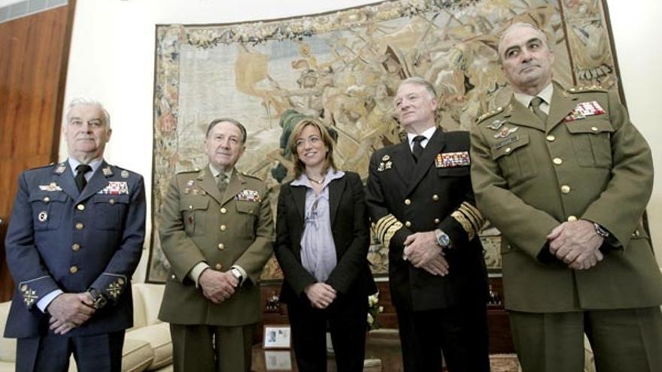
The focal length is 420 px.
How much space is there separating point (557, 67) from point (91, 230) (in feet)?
9.72

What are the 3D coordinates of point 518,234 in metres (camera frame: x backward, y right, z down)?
(-1.35, 0.60, 0.15)

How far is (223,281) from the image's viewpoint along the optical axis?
5.83 feet

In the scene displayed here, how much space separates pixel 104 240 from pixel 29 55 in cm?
325

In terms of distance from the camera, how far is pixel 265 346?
264cm

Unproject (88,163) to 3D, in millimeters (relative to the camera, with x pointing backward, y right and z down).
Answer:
(-1828, -1053, -98)

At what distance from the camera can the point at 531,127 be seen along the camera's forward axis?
150cm

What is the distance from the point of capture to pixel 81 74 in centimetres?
393

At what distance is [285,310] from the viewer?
331cm

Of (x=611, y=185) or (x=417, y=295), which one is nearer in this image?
(x=611, y=185)

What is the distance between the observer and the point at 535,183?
1432 millimetres

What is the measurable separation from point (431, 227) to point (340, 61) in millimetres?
2204

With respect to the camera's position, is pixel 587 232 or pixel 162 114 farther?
pixel 162 114

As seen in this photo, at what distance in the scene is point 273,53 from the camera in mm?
3727

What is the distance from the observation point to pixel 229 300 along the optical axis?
1.85m

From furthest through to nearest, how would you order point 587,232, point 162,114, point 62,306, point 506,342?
point 162,114
point 506,342
point 62,306
point 587,232

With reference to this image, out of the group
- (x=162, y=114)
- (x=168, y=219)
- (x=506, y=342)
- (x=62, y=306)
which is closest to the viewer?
(x=62, y=306)

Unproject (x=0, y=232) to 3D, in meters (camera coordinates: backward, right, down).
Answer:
(-3.49, -2.74, 0.39)

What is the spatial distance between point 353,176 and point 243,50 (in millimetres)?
2209

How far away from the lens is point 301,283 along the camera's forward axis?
1.84 m

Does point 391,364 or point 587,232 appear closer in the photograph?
point 587,232

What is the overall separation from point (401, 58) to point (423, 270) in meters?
2.16

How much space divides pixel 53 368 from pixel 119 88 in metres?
3.11
